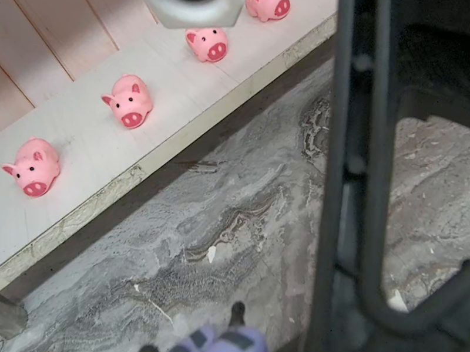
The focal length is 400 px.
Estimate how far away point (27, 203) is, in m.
0.301
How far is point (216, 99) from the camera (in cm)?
29.6
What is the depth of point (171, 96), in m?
0.325
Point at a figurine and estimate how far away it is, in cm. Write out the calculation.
Position in the image: (36, 168)
Opposite edges: (18, 150), (52, 183)
Apparent size = √((52 − 18)² + (183 − 150)²) = 47 px
Actual size ≈ 3.5 cm
Distance from the camera = focal length × actual size / apparent size = 400 × 3.5 / 47 = 29.8 cm
